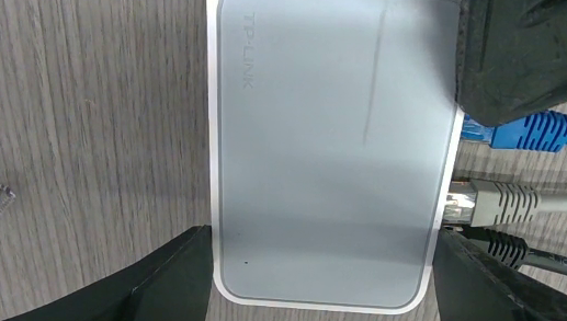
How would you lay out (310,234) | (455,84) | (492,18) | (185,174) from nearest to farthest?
(492,18) < (455,84) < (310,234) < (185,174)

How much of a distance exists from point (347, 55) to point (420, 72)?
20 millimetres

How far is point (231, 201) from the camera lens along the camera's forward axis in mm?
141

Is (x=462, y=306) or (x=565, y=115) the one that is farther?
(x=565, y=115)

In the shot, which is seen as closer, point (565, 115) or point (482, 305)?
point (482, 305)

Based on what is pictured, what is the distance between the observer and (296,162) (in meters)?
0.134

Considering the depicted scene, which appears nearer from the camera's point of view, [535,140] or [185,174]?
[535,140]

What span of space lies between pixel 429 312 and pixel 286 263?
0.233ft

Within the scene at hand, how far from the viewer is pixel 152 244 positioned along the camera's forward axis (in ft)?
0.583

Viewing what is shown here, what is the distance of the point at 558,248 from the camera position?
164 mm

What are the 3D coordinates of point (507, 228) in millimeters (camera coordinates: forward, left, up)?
(162, -80, -24)

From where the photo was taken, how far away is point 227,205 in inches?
5.56

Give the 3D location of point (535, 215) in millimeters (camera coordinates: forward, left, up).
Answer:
(147, -82, -18)

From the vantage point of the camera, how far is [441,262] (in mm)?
124

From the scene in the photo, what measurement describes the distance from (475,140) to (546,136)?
0.020m

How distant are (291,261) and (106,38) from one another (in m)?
0.088

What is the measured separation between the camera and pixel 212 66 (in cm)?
12.5

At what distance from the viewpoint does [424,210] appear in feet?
0.448

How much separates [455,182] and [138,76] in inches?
4.18

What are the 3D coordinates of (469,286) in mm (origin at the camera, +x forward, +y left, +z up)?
(98, -40, -27)

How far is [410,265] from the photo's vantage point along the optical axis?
145 millimetres

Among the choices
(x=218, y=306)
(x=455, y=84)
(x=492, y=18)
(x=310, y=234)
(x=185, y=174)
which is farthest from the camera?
(x=218, y=306)

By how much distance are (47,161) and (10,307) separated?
70mm
